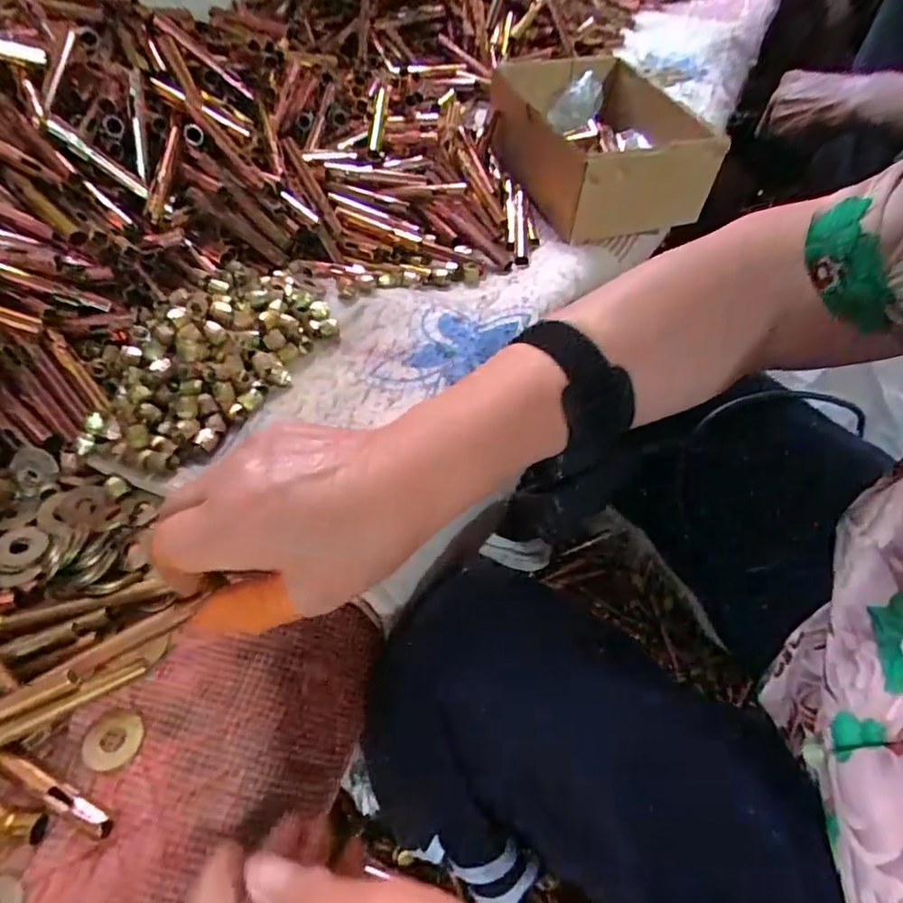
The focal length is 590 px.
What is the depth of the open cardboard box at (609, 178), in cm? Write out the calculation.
Opposite edges: (492, 148), (728, 148)
Actual size ≈ 21.6 cm
Size in pixels = 728 - 492 = 236 px
Depth = focal length × actual size / size in pixels = 590 × 21.6 / 236 = 54.0 cm
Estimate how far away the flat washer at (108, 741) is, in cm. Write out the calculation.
Opposite edges: (82, 741), (143, 741)
Actual size ≈ 2.7 cm
Size in pixels = 143 - 82 = 61 px
Depth = focal length × actual size / size in pixels = 590 × 2.7 / 61 = 26.1 cm
